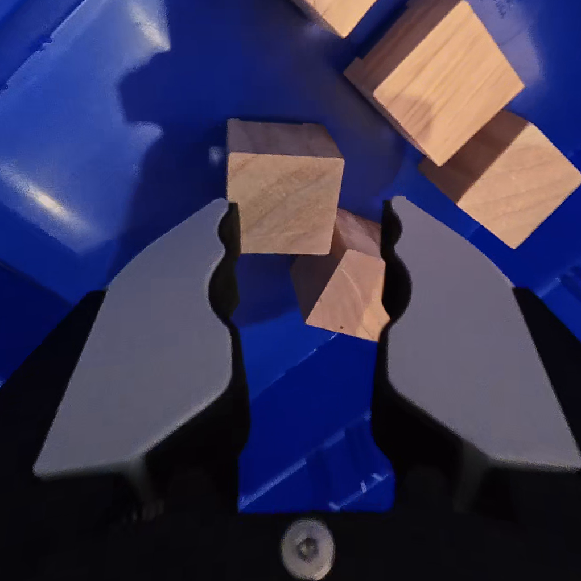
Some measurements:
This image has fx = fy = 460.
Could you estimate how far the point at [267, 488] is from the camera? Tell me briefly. The camera sees the point at [267, 488] at a depth of 23.3cm.
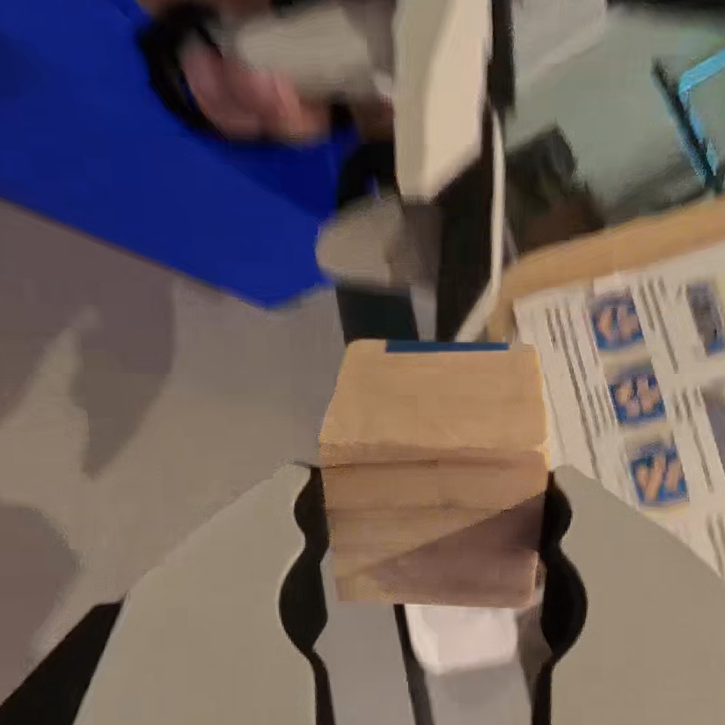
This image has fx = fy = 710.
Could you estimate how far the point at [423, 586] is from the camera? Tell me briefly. The camera sees the point at [423, 586] at a depth of 12.5cm.
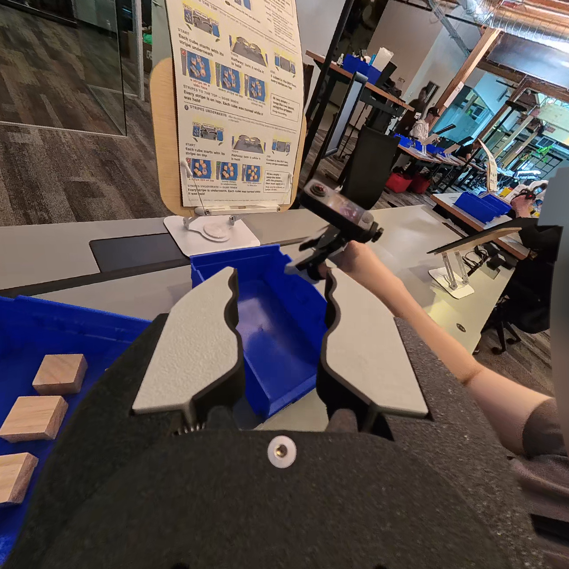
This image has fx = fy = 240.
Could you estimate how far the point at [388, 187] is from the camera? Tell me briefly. The camera sees the point at [388, 187] at a depth of 462.9cm.
